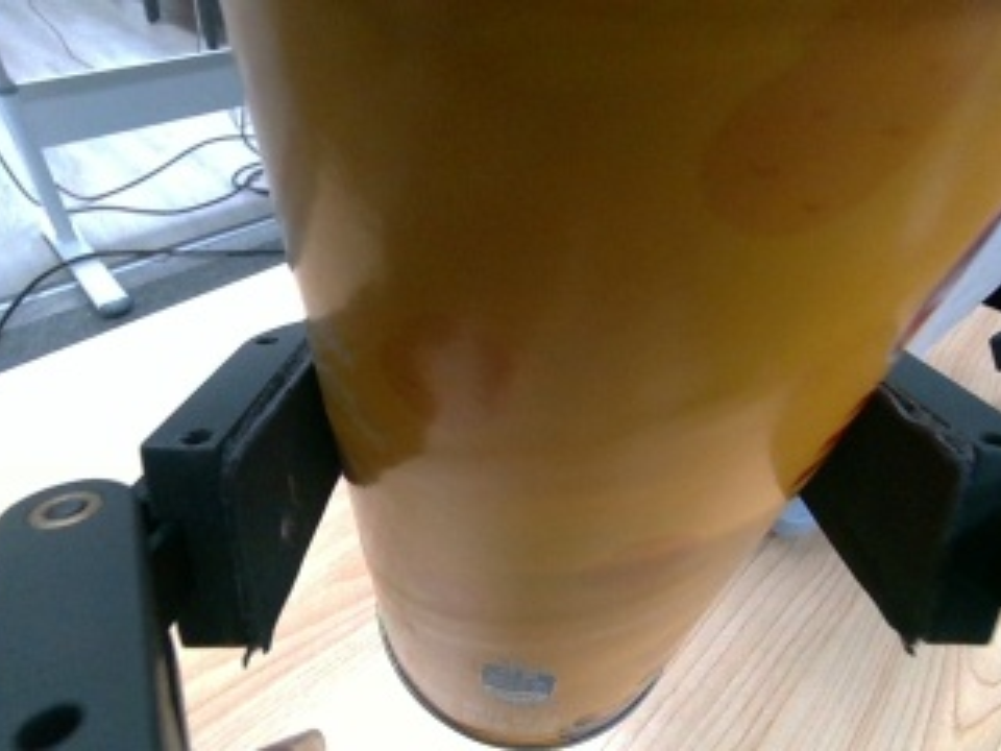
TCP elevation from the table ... 0.211 m
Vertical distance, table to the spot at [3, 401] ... 0.000 m
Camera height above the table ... 0.283 m
